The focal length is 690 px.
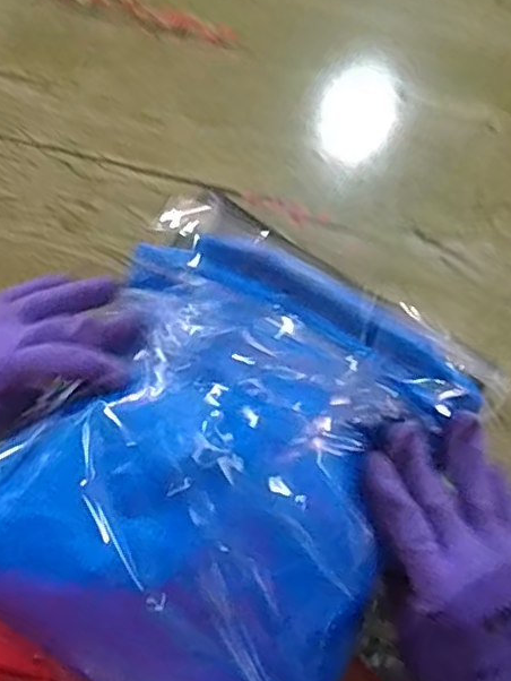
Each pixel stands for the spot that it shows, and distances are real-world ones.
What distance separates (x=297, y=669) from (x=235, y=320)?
0.192 m

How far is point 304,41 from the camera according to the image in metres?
0.599

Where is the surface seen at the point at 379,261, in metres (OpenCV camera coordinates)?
(0.091, -0.059, 0.528)

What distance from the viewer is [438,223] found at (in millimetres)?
548

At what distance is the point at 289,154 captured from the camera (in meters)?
0.555

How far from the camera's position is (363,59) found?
0.595 metres

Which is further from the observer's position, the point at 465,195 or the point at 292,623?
the point at 465,195

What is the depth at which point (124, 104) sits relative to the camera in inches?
21.95

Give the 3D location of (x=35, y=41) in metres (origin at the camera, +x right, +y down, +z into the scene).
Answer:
(-0.183, -0.247, 0.559)

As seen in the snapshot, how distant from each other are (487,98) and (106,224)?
1.104 ft

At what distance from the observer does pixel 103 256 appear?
504 mm

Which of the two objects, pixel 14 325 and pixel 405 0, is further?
pixel 405 0

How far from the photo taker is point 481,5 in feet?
2.084

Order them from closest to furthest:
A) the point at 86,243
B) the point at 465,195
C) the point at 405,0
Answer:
the point at 86,243 → the point at 465,195 → the point at 405,0

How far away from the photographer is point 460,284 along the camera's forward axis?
0.532 m

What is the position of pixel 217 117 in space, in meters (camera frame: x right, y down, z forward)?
(-0.032, -0.182, 0.563)

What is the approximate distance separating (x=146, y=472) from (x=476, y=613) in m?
0.185

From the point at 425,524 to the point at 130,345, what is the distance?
0.628ft

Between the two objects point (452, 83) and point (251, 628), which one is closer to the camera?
point (251, 628)

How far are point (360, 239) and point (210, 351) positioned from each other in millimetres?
192

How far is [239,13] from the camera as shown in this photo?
1.978 feet

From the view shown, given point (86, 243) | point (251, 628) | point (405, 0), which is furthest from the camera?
point (405, 0)

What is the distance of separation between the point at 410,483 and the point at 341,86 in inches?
13.62
